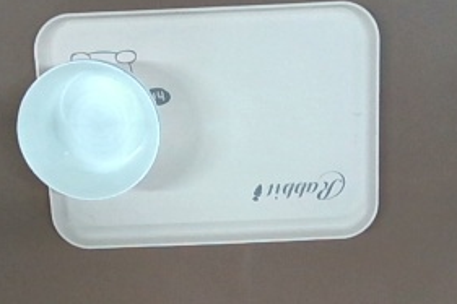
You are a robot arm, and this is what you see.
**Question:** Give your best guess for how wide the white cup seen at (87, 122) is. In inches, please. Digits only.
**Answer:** 4.6

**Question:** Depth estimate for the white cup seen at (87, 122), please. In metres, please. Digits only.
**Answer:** 0.566

